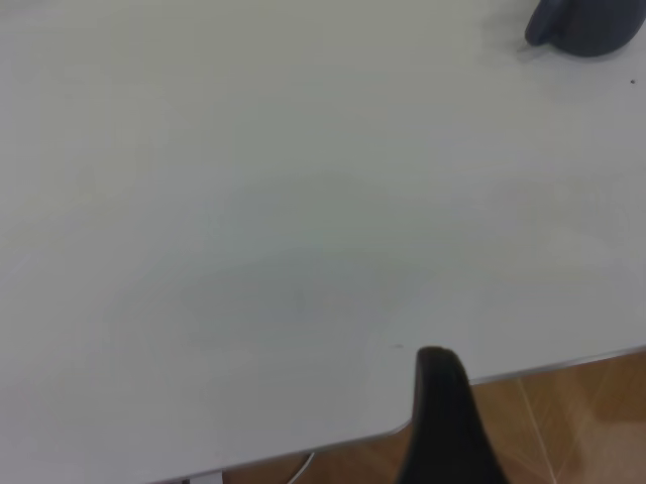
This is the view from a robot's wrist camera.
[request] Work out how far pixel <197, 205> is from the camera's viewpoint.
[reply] 54.8 cm
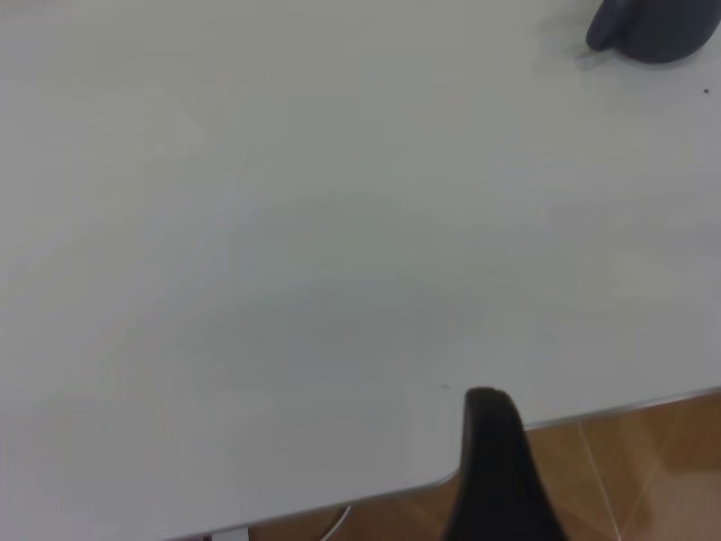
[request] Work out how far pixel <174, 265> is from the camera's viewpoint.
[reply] 53.5 cm
